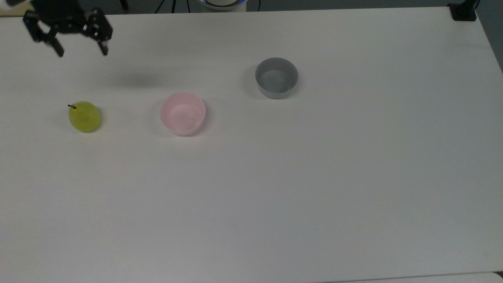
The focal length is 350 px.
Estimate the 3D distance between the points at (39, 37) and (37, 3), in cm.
11.1
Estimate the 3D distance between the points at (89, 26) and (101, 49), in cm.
4.8
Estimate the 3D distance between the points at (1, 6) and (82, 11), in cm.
13.9
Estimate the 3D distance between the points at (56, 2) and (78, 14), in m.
0.050
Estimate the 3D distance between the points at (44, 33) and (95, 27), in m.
0.101
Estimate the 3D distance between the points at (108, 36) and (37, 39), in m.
0.137
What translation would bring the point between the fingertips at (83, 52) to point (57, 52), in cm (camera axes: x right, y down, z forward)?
-4.5, 0.5, -1.7
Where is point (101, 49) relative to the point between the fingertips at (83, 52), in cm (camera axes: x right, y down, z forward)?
4.6, -0.1, -2.0
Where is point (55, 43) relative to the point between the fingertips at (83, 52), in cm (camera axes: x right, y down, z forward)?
-4.3, -0.9, -3.1
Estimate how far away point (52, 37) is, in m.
0.674
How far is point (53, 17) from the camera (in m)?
0.610
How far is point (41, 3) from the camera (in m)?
0.586
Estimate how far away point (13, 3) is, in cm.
54.6
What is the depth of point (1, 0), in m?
0.532
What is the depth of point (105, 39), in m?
0.707
